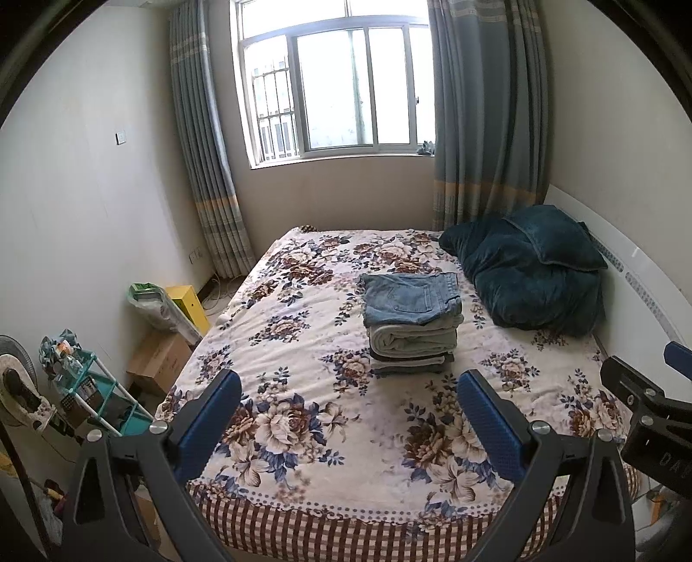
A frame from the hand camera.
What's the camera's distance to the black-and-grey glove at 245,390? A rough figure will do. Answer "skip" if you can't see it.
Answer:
skip
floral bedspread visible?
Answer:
Yes.
